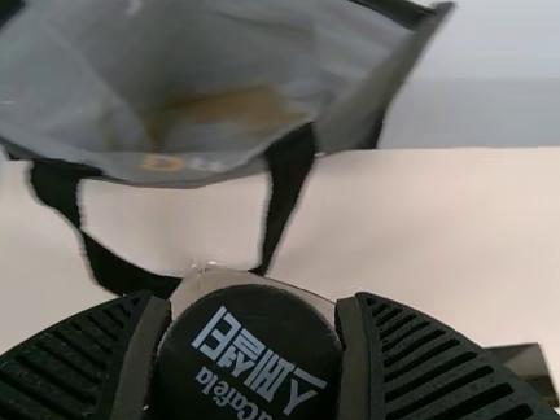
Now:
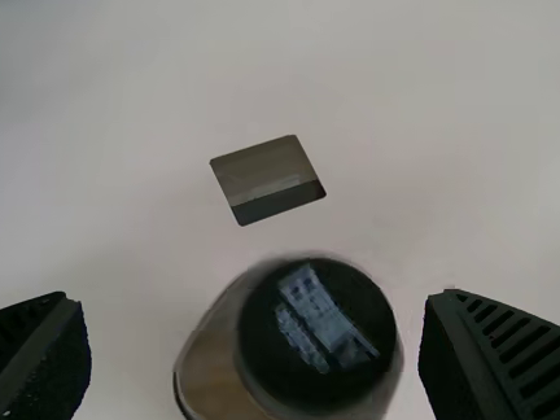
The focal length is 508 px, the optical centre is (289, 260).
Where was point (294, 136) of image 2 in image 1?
[538, 344]
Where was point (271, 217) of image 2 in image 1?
hidden
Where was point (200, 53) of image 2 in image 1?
[466, 252]
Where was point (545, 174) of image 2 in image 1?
out of view
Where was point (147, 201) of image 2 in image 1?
hidden
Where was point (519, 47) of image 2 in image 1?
out of view
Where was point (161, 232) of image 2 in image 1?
hidden
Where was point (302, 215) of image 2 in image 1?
hidden
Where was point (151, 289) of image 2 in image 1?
out of view
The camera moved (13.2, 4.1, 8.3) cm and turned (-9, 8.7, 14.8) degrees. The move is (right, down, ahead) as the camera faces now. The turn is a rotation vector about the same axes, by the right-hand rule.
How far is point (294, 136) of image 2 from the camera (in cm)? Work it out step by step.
In image 1: (538, 344)
Lens distortion: small
With the camera's turn undone = (538, 344) rotated by (9, -8.7, -14.8) degrees = (450, 209)
Parallax in x = 450 - 294 = 156 px
Pixels from centre = 450 - 289 = 161 px
Depth = (focal length * move right - pixels from centre * move ahead) / parallax = (508 * 13.2 - 161 * 8.3) / 156 = (6705.6 - 1336.3) / 156 = 5369.3 / 156 = 34.4 cm
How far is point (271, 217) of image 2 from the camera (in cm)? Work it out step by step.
In image 1: hidden, so can't triangulate
Depth by eye: about 31.5 cm
